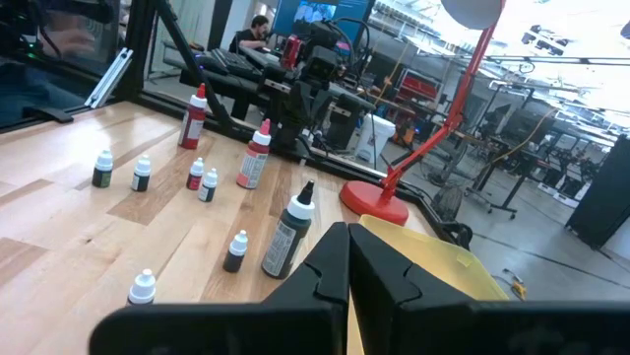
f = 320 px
### If the yellow tray @ [443, 257] stays put, which way does the dark food coloring bottle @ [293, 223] go to reach it, right or left?
a) right
b) left
a) right

### Is the dark food coloring bottle narrow enough to fit in a gripper that opens to 6.3 cm?
a) No
b) Yes
b) Yes

